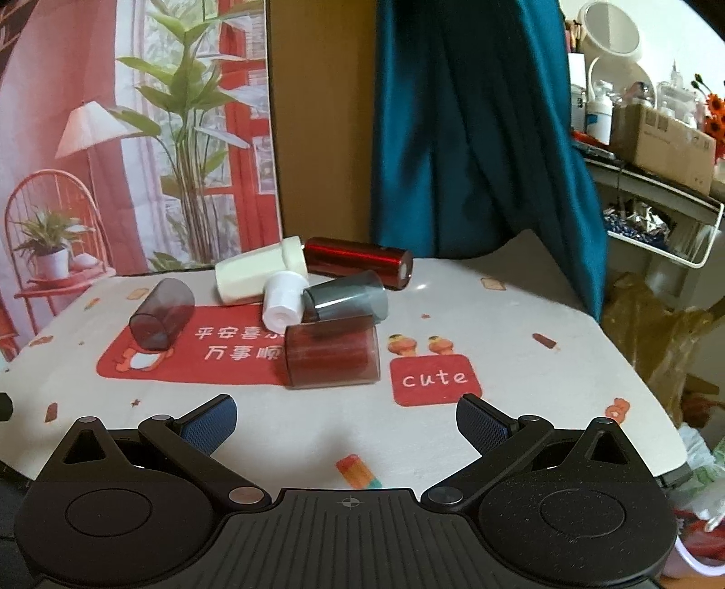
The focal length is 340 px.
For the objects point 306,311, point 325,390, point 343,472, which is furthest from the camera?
point 306,311

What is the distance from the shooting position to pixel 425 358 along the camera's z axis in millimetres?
374

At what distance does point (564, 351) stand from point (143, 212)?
35.98 inches

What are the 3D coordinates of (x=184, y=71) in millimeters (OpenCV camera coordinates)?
(-379, -556, 549)

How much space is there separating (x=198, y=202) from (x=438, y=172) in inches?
21.94

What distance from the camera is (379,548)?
44 mm

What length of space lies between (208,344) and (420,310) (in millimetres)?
288

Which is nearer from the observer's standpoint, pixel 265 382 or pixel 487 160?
pixel 265 382

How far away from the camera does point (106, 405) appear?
0.309m

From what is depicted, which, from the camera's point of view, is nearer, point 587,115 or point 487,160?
point 487,160

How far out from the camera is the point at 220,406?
0.112 m

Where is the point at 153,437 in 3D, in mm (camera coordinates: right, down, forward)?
(-52, 32, 74)

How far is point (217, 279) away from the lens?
0.454 m

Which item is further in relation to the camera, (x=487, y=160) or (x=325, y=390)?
(x=487, y=160)

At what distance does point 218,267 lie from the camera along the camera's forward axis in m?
0.460

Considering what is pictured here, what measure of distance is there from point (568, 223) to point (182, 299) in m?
0.547

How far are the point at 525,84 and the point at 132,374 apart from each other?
0.616m

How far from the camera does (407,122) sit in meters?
0.471

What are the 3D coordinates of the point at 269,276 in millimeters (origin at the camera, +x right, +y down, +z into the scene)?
(-113, -56, 460)

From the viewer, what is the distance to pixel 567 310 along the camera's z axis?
0.443m

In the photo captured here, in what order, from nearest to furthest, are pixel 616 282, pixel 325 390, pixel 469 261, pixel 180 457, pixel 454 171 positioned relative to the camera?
pixel 180 457, pixel 325 390, pixel 454 171, pixel 469 261, pixel 616 282

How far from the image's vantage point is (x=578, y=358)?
13.82 inches

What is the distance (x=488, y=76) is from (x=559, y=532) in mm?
505
